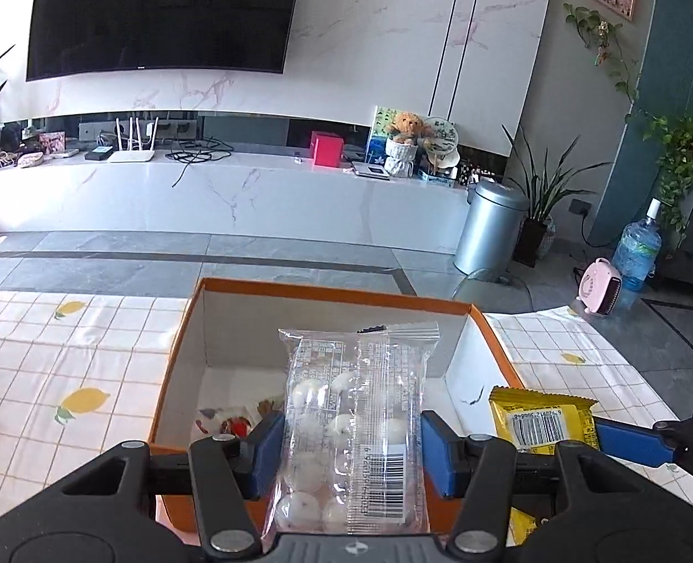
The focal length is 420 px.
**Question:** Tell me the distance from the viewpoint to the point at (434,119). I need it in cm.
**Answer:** about 179.9 cm

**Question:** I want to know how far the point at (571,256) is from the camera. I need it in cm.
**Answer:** about 228.3 cm

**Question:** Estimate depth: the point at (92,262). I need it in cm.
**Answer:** about 135.1 cm

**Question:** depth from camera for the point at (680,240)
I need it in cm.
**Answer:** about 199.3 cm

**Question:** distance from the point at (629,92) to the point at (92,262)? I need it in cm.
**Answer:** about 279.7 cm

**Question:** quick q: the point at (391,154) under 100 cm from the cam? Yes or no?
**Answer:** no

